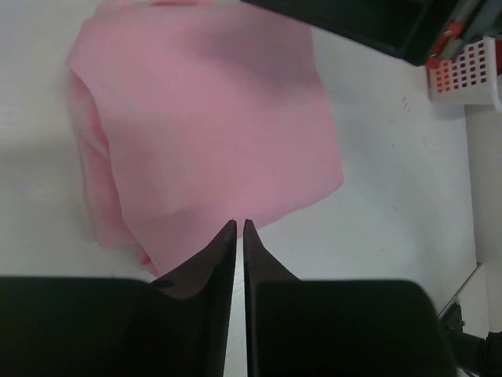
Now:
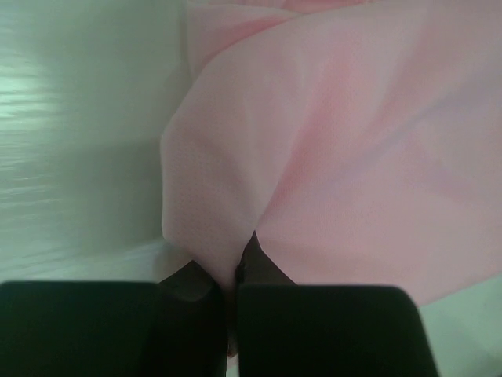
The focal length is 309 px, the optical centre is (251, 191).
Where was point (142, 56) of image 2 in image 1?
[47, 32]
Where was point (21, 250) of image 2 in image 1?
out of view
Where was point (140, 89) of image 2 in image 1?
[48, 52]
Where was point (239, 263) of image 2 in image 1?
on the gripper
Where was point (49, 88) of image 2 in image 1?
out of view
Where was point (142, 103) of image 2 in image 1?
[50, 61]
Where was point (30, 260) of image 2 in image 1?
out of view
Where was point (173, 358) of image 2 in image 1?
on the gripper
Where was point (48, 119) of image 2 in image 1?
out of view
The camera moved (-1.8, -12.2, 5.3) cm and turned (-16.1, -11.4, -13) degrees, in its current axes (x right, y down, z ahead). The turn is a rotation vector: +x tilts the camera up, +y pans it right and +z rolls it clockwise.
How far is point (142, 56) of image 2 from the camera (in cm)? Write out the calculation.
Match in image 1: (47, 32)
Lens distortion: small
With the camera's turn undone = (47, 32) rotated by (16.1, 11.4, 13) degrees = (145, -118)
Disparity in y = -118 − 56 = -174 px
Pixels from centre = -118 − 191 = -309 px
Depth = (focal length × move down − pixels from centre × move ahead) ÷ disparity = (309 × (-12.2) − (-309) × 5.3) ÷ (-174) = (-3769.8 − (-1637.7)) ÷ (-174) = -2132.1 ÷ (-174) = 12.3 cm
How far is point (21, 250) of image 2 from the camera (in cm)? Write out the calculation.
Match in image 1: out of view, so can't triangulate
Depth ≈ 12.4 cm
